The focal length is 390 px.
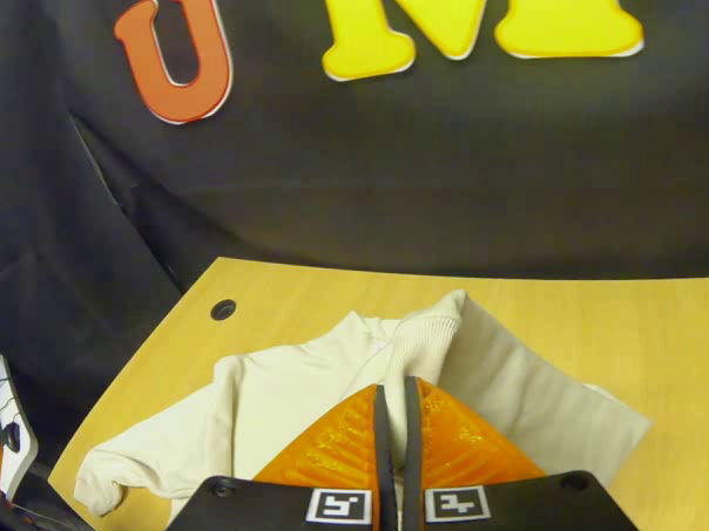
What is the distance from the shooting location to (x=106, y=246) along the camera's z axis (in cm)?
85.0

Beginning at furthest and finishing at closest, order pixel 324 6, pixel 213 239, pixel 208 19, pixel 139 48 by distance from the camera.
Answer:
pixel 213 239, pixel 139 48, pixel 208 19, pixel 324 6

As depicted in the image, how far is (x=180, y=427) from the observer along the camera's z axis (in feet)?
1.517

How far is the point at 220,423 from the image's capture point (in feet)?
1.502

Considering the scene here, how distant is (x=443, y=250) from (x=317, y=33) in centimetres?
40.4

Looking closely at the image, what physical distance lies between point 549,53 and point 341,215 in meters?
0.416

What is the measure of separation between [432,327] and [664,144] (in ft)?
1.293

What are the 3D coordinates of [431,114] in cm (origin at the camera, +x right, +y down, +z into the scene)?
(9.1, -20.8, 41.2)

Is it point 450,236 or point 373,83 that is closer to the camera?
point 373,83

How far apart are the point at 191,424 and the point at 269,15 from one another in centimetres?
65.5

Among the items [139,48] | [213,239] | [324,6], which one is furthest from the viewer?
[213,239]

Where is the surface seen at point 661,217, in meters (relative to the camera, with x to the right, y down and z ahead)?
(0.400, -0.060, 0.366)

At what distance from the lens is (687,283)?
39.5 cm

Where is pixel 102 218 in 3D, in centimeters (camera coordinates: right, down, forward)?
(-67.1, -11.6, 82.1)

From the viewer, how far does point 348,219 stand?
60.5cm

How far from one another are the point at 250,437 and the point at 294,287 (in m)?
0.325

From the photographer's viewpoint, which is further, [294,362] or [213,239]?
[213,239]

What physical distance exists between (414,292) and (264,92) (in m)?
0.419

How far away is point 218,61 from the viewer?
47.5cm

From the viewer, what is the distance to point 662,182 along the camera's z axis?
333mm

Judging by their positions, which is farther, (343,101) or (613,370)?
(343,101)

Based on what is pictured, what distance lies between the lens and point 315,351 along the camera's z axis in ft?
1.710

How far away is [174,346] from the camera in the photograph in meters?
0.655
